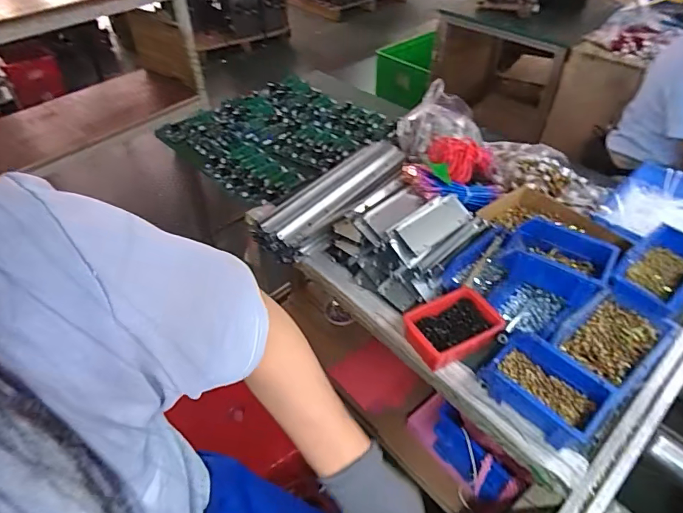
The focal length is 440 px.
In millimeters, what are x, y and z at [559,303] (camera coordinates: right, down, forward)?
(377, 81, 752)

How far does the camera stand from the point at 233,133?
52.87 inches

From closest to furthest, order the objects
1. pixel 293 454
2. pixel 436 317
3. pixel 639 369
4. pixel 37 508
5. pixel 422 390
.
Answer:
1. pixel 37 508
2. pixel 639 369
3. pixel 436 317
4. pixel 293 454
5. pixel 422 390

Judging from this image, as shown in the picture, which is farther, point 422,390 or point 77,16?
point 77,16

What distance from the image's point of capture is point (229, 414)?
89.2 cm

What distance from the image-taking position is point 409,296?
809 millimetres

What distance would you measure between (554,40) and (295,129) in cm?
118.5

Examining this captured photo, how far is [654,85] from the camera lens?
121.8 cm

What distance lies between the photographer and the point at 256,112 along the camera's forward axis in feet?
4.649

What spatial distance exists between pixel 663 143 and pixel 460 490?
1.061 m

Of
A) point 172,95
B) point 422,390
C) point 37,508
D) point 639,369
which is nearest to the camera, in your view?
point 37,508

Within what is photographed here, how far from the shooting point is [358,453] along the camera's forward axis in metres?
0.418

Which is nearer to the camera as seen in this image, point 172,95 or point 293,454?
point 293,454

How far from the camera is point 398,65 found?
2.566 m

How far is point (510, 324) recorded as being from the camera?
29.60 inches

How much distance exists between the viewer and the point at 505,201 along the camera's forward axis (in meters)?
0.960

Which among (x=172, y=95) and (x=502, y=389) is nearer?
(x=502, y=389)

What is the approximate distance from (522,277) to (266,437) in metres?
0.585

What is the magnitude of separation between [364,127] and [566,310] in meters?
0.876

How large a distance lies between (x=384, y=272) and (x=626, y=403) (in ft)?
1.433

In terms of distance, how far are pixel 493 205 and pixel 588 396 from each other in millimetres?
452

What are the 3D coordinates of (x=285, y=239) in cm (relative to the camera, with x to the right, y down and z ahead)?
(-10.5, -3.1, 81.5)

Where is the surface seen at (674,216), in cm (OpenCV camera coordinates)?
(69.7, -8.3, 91.4)
